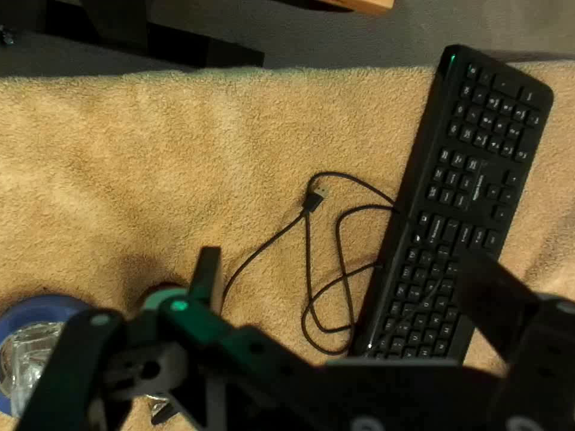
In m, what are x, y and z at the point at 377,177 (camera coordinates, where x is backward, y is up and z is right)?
(-0.450, 0.038, 0.090)

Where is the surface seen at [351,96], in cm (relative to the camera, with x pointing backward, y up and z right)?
(-42.9, 11.5, 6.1)

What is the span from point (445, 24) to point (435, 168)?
1047 millimetres

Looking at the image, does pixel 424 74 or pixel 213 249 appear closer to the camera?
pixel 213 249

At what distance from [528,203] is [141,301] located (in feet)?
1.417

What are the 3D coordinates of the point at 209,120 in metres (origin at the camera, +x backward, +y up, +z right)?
(-0.392, 0.086, -0.071)

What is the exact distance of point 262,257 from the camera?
423 millimetres

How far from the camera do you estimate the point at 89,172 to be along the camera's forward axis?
36.8 cm

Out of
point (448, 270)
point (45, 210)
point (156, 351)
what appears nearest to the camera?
point (156, 351)

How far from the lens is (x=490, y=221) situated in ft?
1.608

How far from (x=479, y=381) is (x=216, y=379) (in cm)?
5.5

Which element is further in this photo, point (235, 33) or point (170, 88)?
point (235, 33)

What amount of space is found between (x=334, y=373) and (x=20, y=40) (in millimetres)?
1202

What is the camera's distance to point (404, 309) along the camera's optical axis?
46.7cm

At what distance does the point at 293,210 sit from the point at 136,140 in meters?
0.159

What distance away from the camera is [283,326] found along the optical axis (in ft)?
1.449

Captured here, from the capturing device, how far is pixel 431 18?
1.303 meters

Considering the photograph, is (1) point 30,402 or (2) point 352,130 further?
(2) point 352,130

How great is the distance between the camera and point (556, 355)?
94 mm

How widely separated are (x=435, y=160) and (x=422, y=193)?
35mm

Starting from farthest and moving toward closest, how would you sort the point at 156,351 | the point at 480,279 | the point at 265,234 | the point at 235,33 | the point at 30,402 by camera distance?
the point at 235,33 → the point at 265,234 → the point at 480,279 → the point at 156,351 → the point at 30,402

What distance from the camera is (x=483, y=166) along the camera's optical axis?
0.474m

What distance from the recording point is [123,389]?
0.108 metres
